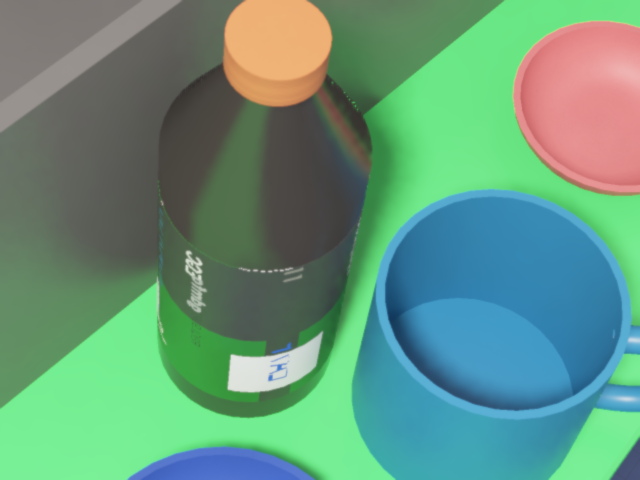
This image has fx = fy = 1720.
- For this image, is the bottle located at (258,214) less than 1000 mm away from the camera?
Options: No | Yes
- Yes
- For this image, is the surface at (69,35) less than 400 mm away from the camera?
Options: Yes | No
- No
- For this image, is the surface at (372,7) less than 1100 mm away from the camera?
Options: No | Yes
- Yes
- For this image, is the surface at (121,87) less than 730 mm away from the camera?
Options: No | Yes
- Yes
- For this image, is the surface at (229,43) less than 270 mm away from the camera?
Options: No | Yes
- No
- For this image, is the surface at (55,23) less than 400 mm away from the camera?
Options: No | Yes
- No
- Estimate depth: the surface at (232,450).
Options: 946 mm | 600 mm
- 600 mm
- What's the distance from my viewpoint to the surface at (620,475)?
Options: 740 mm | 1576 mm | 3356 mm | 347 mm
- 1576 mm
